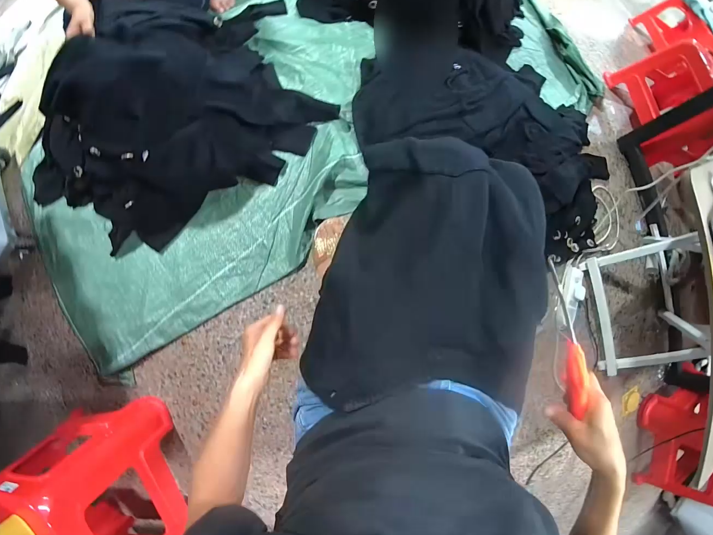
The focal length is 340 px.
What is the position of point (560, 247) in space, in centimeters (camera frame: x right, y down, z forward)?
(55.5, -6.3, 79.0)

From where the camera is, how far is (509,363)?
42.6cm

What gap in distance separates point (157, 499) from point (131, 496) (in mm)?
307

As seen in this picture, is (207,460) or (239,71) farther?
(239,71)

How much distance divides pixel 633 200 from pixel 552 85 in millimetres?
475

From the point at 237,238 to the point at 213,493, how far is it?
596 mm

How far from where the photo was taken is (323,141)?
0.78 m

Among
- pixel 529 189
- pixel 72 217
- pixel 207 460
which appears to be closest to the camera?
pixel 207 460

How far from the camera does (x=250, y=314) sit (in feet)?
2.52

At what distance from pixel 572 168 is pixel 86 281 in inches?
53.91

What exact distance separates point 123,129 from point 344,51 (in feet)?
2.05

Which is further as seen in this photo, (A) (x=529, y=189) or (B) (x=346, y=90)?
(B) (x=346, y=90)

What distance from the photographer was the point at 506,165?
41.3 cm

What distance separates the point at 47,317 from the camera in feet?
2.25

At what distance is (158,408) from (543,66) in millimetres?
1550

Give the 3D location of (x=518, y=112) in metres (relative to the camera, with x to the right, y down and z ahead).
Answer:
(0.440, -0.423, 0.761)

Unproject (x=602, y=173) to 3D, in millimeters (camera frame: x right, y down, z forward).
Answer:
(800, -319, 841)

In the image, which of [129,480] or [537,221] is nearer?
[537,221]

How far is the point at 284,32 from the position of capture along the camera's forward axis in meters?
0.79

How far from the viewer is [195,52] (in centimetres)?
49.6

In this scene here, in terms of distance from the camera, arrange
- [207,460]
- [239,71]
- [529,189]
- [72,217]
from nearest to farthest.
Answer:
[207,460]
[529,189]
[239,71]
[72,217]

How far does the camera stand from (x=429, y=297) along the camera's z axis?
384mm

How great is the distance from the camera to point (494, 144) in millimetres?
766
